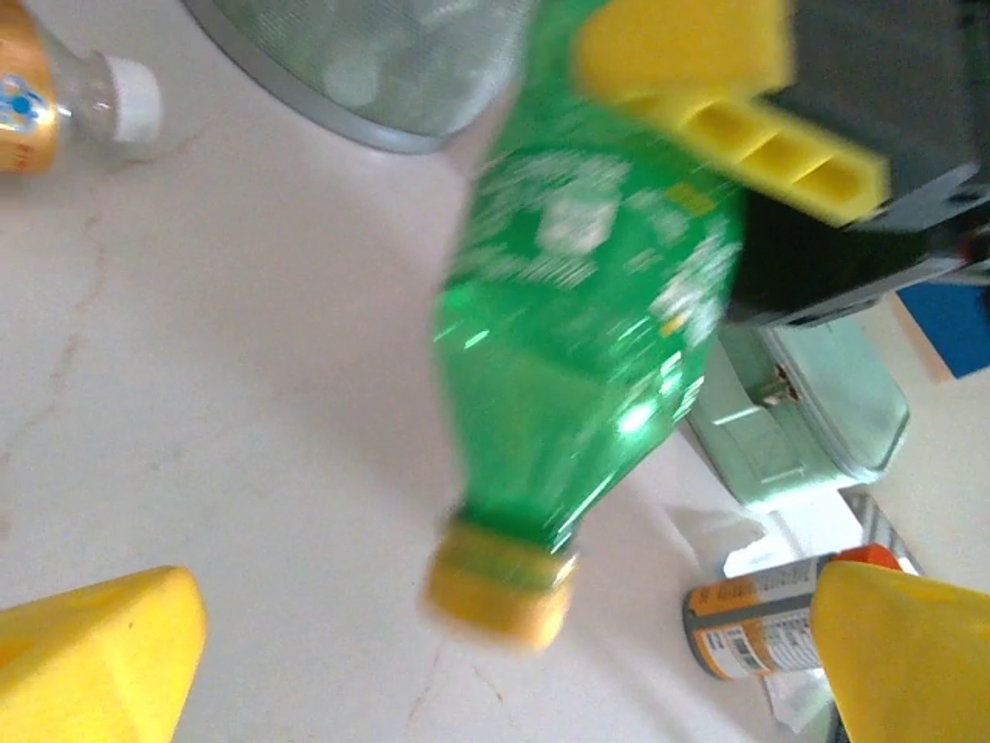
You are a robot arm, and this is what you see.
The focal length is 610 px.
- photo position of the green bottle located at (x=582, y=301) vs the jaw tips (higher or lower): higher
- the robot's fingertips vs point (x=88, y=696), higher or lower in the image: higher
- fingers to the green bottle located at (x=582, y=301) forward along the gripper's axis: 3.5 centimeters
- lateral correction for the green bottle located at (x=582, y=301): right
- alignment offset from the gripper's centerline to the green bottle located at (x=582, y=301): right: 1.4 centimeters / up: 3.6 centimeters
